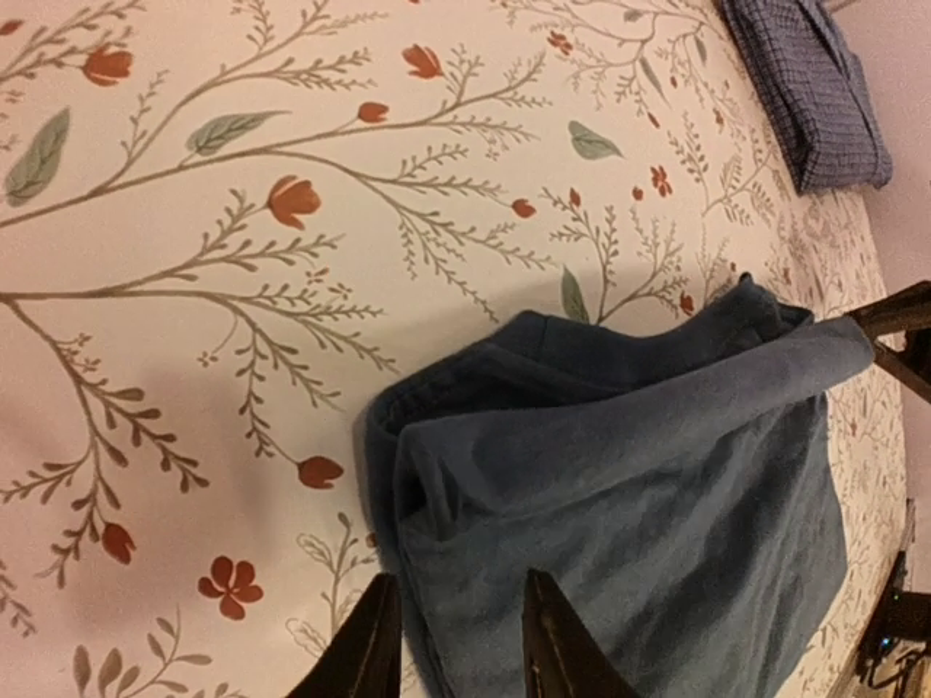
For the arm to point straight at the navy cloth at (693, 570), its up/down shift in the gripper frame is 61 millimeters down.
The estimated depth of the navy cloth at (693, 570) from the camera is 161 millimeters.
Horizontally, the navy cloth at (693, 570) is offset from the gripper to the right.
